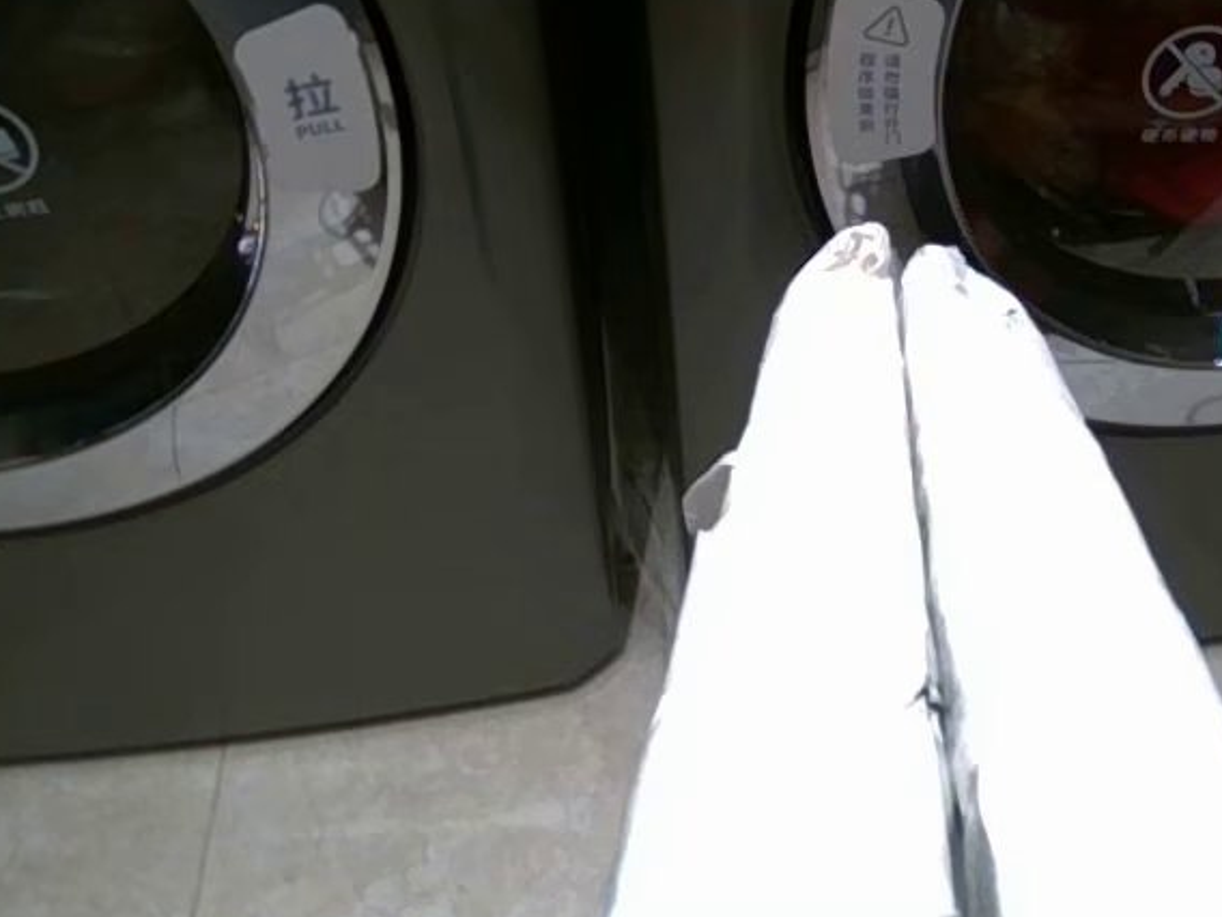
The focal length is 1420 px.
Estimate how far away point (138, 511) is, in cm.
83.8
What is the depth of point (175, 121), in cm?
66.2
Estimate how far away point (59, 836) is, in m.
1.030
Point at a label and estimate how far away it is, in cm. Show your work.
Position in the image: (302, 52)
Edges: (257, 122), (368, 88)
Apparent size = sqrt((368 - 257)^2 + (122 - 88)^2) = 116 px
True size ≈ 5.5 cm
Depth = focal length * true size / apparent size = 1420 * 5.5 / 116 = 67.3 cm
